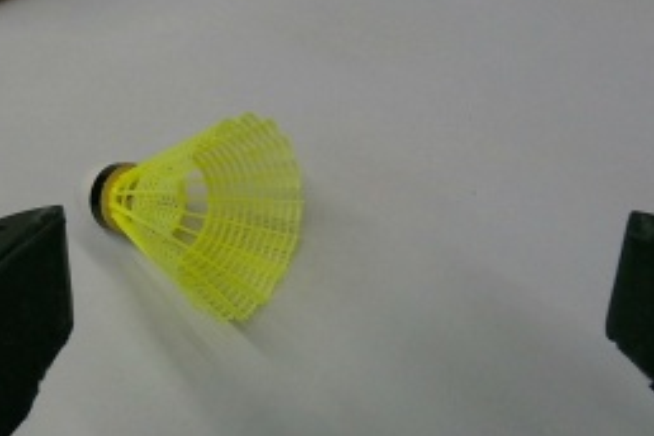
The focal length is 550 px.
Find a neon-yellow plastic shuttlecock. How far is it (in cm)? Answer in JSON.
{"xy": [204, 204], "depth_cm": 21.6}
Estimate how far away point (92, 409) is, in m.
0.17
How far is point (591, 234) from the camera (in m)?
0.19
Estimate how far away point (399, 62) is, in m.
0.27
